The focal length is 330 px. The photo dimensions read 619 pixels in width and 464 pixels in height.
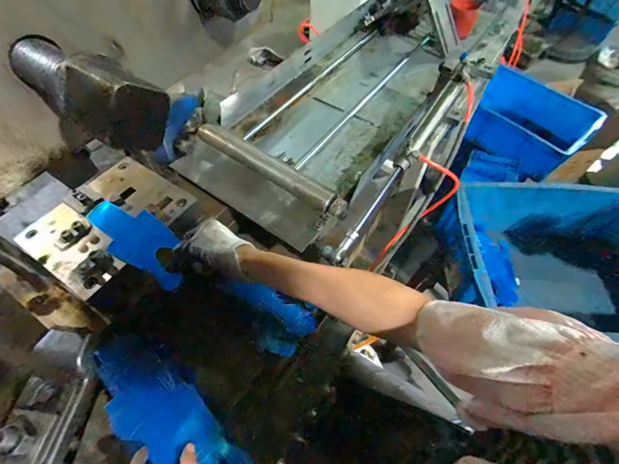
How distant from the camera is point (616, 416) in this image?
18.3 centimetres

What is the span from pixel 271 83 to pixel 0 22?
0.633 m

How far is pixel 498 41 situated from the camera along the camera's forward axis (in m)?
0.989

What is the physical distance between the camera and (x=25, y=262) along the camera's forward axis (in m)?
0.452

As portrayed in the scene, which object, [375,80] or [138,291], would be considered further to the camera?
[375,80]

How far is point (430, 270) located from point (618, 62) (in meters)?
1.991

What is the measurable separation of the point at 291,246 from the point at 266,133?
0.974ft

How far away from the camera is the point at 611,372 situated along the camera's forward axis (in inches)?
7.87

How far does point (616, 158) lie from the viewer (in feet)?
5.580

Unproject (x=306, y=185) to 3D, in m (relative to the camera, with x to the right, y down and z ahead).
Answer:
(-0.006, -0.081, 0.561)

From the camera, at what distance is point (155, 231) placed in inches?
17.83

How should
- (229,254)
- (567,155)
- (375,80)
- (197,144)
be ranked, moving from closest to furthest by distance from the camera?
(229,254), (197,144), (375,80), (567,155)

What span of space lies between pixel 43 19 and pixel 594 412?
1.226 ft

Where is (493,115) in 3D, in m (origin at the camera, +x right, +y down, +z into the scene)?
(0.727, -0.461, 1.291)

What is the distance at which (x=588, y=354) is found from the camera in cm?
21.4

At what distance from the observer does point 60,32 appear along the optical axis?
0.172m

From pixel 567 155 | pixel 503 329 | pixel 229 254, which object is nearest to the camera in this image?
pixel 503 329

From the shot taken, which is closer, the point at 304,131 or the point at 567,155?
the point at 304,131

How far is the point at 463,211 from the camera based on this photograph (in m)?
0.651

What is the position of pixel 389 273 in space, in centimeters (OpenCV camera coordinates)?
(19.6, 10.3, 80.1)

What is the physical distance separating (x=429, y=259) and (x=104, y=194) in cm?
64.8

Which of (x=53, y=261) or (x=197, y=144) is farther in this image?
(x=197, y=144)
